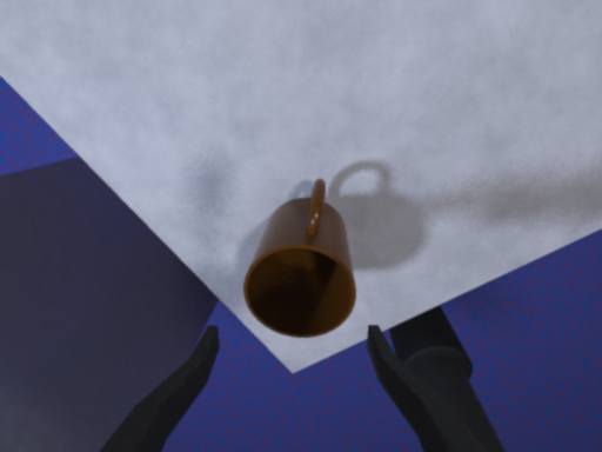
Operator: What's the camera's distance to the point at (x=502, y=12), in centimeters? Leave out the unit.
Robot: 24.5
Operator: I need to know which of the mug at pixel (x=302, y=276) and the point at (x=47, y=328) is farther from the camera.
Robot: point at (x=47, y=328)
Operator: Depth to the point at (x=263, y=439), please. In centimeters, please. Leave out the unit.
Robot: 201.9
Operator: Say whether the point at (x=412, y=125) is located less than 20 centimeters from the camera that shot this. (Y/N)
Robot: N
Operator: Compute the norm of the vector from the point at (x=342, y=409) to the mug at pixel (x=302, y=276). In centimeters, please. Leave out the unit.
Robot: 186.4
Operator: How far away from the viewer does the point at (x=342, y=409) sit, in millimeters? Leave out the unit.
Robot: 1839
